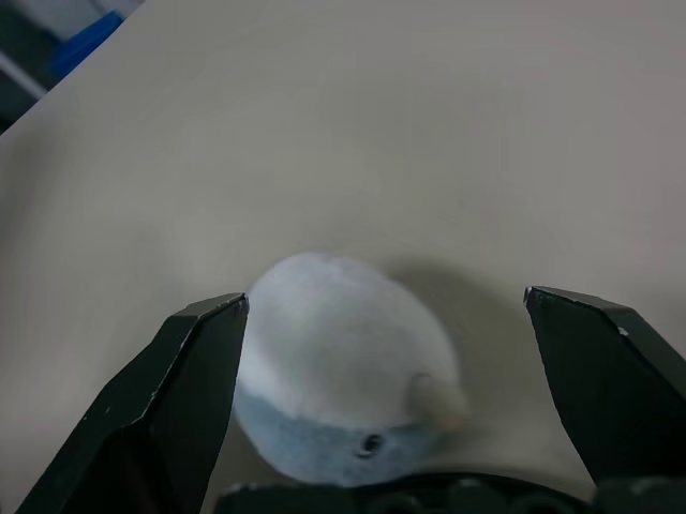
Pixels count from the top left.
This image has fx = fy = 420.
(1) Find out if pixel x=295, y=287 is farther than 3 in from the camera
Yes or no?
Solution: yes
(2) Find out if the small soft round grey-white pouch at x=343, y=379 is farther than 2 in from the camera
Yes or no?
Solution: yes
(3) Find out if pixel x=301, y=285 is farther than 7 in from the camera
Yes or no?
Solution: no
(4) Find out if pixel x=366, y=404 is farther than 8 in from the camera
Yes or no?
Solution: no
